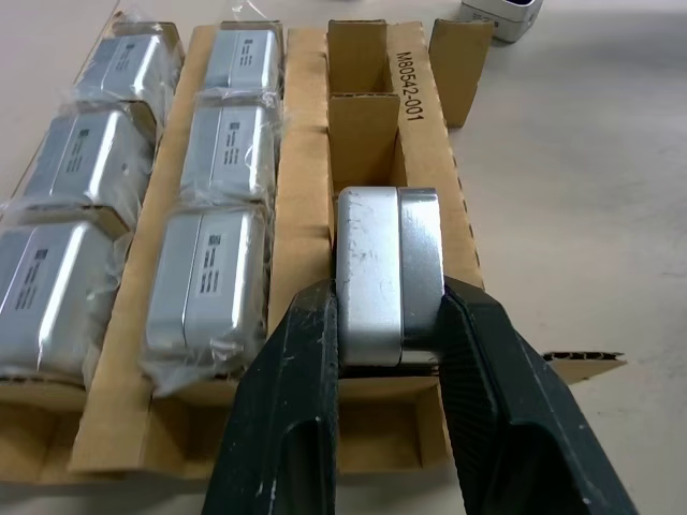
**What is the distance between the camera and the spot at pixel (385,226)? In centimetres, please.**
about 9 centimetres

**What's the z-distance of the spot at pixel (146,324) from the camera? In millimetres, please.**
about 99 millimetres

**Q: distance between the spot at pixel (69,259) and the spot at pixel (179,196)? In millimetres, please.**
about 32 millimetres

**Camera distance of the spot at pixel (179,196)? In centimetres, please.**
about 12 centimetres

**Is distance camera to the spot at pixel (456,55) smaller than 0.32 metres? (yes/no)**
yes

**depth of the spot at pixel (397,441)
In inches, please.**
about 5 inches

